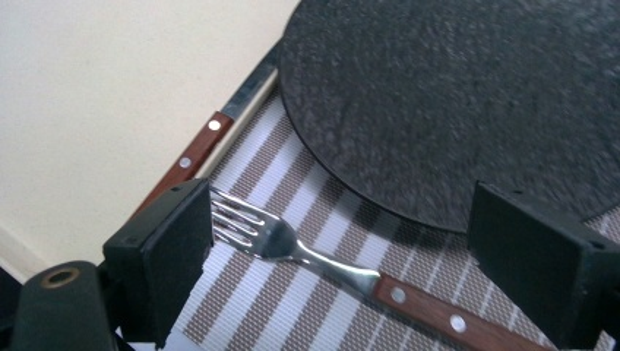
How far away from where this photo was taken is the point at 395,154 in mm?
165

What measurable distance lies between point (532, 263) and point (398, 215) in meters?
0.074

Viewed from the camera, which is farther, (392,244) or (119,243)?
(392,244)

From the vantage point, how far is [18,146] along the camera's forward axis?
0.678 feet

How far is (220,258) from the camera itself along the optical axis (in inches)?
6.57

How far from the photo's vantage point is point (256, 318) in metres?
0.154

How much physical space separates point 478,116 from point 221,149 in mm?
146

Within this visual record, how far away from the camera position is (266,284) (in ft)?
0.525

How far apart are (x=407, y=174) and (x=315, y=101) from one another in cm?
6.4

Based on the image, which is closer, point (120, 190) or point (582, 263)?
point (582, 263)

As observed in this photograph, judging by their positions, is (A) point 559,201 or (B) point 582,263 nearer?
(B) point 582,263

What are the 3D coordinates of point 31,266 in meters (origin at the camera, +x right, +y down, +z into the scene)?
(-0.148, 0.049, 0.168)

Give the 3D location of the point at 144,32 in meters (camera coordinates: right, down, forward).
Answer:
(-0.124, -0.107, 0.237)

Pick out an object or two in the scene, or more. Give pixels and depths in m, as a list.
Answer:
- fork (322, 259): 0.160 m

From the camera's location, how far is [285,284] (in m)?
0.159

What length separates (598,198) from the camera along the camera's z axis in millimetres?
144

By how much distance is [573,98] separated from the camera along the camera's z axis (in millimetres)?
172

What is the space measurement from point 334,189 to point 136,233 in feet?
0.395
